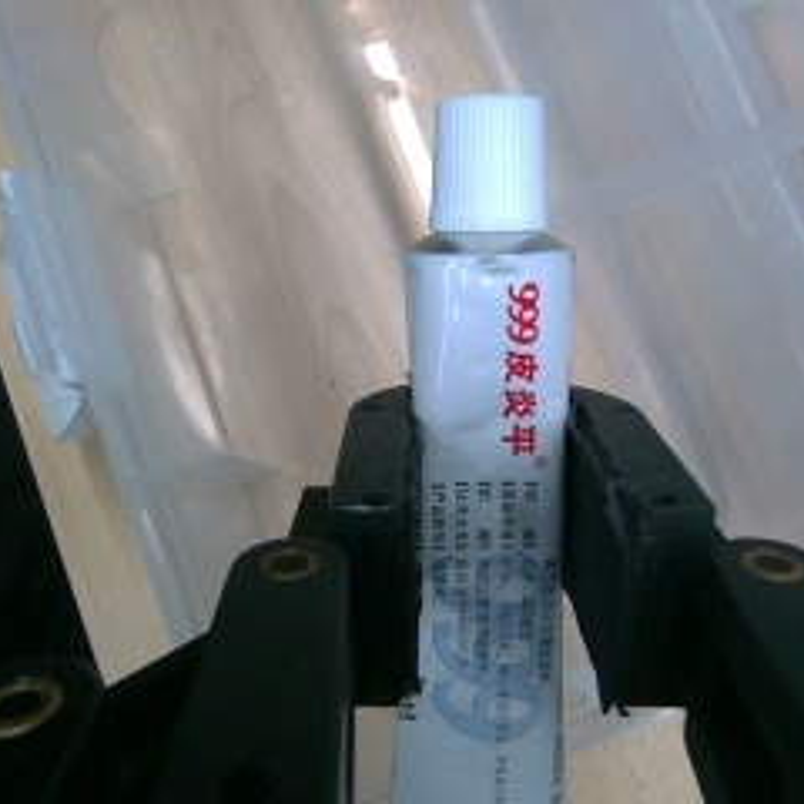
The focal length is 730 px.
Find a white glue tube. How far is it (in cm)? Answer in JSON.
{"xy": [490, 269], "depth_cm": 8.7}
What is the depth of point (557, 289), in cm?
8.9
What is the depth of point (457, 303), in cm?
8.8
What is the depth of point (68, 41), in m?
0.29
